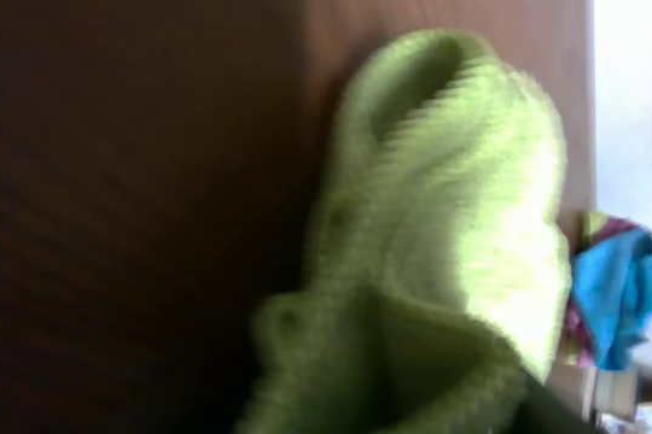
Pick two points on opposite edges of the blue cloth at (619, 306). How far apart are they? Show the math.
True size ≈ 16.9 cm
Endpoints: (619, 234), (619, 369)
Size in the image = 369 - 234 = 135 px
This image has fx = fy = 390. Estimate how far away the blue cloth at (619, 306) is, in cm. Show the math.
Depth = focal length · true size / size in the image = 390 · 16.9 / 135 = 48.8 cm
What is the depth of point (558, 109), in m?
0.325
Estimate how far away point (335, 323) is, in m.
0.076
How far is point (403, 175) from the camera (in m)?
0.090
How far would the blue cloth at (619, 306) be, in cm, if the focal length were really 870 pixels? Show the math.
Depth = focal length · true size / size in the image = 870 · 16.9 / 135 = 108.9 cm
